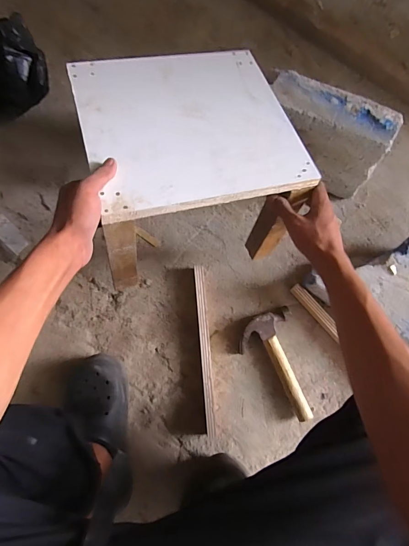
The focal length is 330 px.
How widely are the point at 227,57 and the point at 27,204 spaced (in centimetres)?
49.6

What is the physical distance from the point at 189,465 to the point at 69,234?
0.502 meters

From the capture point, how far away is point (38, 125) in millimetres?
728

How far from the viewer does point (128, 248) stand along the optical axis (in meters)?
0.457

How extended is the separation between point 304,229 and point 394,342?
16.8 centimetres

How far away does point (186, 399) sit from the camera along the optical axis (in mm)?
657

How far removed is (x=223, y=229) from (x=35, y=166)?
432 millimetres

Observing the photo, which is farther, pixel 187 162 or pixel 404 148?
pixel 404 148

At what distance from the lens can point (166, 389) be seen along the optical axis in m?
0.664

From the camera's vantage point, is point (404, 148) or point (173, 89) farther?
point (404, 148)

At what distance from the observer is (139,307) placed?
2.260 feet

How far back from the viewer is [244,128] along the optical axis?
0.468m

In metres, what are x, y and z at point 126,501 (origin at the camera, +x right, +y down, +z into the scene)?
(-0.142, 0.415, 0.606)

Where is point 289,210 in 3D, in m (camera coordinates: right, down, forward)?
(0.114, -0.084, 0.448)

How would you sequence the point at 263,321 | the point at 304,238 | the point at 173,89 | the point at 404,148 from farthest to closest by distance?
the point at 404,148 > the point at 263,321 > the point at 173,89 > the point at 304,238

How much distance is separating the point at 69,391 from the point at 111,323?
146 millimetres

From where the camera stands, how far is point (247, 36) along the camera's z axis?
2.531 feet

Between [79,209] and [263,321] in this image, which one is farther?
[263,321]

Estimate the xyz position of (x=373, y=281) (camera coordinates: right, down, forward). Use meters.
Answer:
(0.320, 0.016, 0.631)

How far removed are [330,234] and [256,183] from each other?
4.49 inches

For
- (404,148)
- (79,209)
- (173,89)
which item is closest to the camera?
(79,209)

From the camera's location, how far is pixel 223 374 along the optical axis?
0.671m

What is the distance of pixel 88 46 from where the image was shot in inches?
30.28
